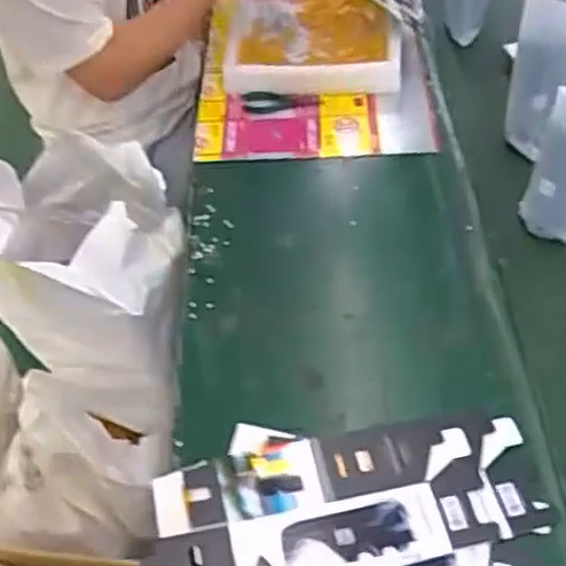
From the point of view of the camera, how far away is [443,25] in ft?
4.650

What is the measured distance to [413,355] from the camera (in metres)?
0.865

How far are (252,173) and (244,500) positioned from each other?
568 millimetres

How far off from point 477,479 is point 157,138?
3.225 ft

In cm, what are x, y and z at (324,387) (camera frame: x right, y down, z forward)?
(4.8, 12.1, 85.7)

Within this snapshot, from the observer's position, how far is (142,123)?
1443mm

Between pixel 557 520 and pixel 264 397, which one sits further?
pixel 264 397

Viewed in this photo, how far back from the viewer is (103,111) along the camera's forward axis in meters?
1.353

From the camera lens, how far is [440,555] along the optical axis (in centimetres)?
69.4

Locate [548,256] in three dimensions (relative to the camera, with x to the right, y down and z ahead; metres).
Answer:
(0.360, -0.036, 1.021)

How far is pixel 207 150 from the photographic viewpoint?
1.178 meters

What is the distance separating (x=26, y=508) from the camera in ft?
4.615

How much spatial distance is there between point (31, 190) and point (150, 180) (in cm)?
26.4

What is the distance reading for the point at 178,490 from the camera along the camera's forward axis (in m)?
0.726

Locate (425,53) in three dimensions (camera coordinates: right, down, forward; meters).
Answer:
(0.238, -0.380, 1.287)

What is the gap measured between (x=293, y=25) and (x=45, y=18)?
41.1 cm

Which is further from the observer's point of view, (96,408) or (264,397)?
(96,408)

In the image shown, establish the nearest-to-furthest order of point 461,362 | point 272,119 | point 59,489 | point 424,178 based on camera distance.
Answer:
point 461,362
point 424,178
point 272,119
point 59,489

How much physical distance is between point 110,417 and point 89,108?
542 mm

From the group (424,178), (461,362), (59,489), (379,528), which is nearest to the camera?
(379,528)

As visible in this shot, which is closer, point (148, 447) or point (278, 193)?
point (278, 193)

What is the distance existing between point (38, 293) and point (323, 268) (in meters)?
0.492

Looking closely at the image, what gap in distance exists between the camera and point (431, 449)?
761mm
